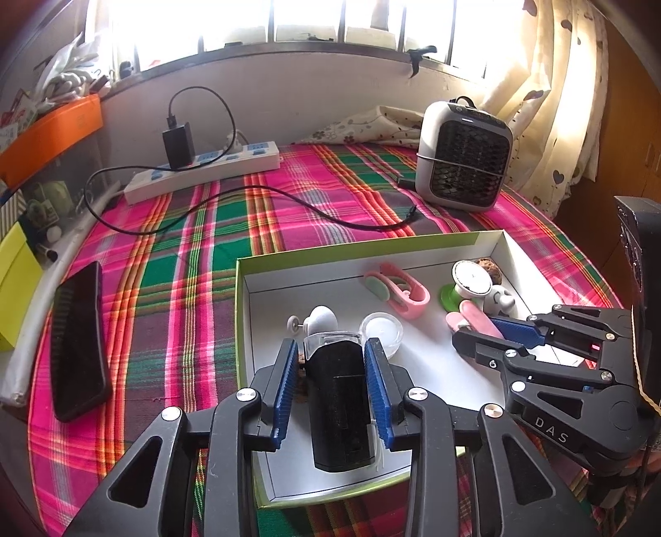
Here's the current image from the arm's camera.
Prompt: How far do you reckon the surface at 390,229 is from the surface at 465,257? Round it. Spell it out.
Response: eight centimetres

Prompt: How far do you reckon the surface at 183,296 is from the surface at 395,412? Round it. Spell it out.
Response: eighteen centimetres

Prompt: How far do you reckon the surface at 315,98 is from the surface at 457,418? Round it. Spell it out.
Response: fifty-four centimetres

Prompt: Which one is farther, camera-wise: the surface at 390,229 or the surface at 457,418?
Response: the surface at 390,229

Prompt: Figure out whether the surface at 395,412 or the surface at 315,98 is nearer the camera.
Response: the surface at 395,412

